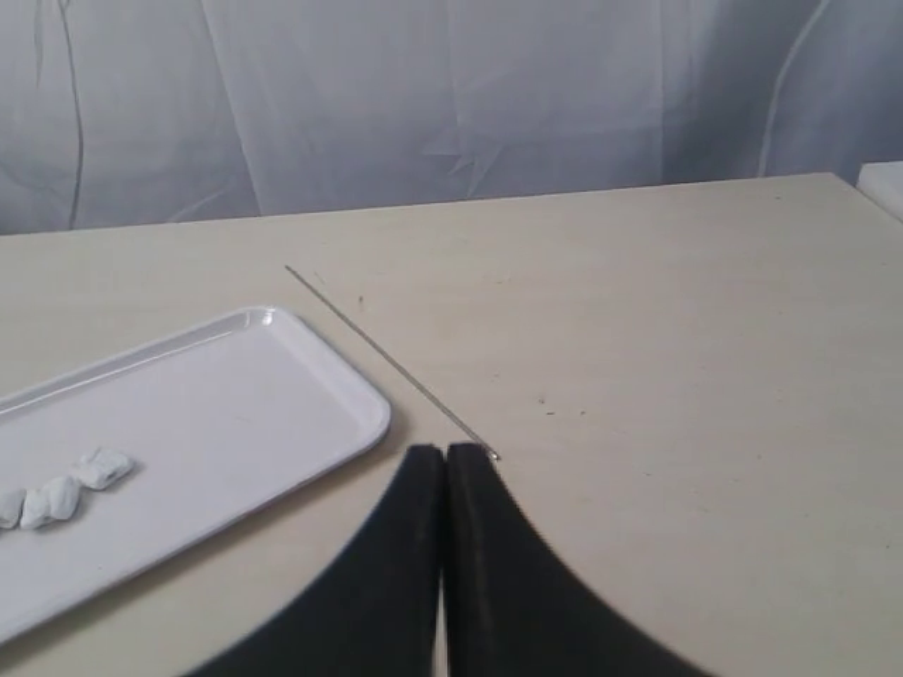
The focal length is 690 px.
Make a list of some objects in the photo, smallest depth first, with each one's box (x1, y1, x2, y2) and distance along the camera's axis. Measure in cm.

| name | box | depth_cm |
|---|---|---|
| crumpled white paper | [20, 475, 80, 530] | 36.3 |
| crumpled white paper | [72, 447, 134, 491] | 38.3 |
| white tray | [0, 307, 391, 643] | 42.2 |

